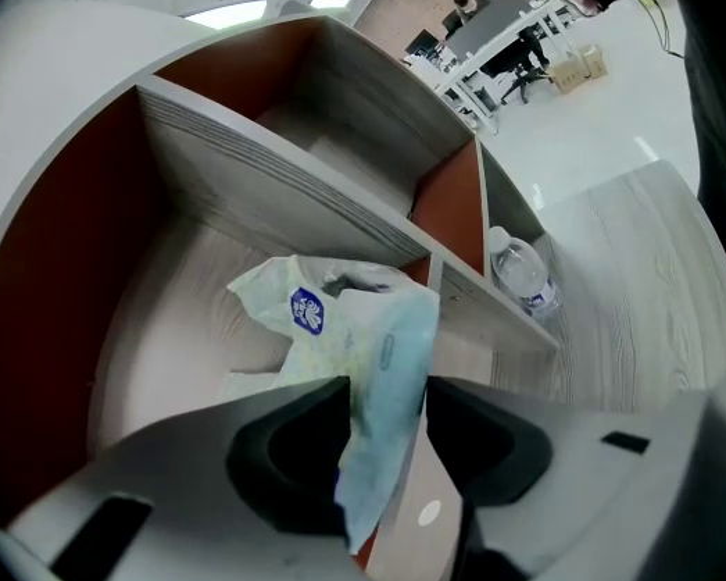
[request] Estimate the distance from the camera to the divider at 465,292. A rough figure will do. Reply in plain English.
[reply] Maybe 17 cm.
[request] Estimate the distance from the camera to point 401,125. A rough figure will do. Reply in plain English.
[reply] Maybe 26 cm.
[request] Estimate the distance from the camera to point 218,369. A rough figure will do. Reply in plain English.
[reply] Maybe 17 cm.
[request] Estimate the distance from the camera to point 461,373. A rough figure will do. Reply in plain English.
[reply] Maybe 31 cm.
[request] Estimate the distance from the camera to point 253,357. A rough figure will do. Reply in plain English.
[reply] Maybe 18 cm.
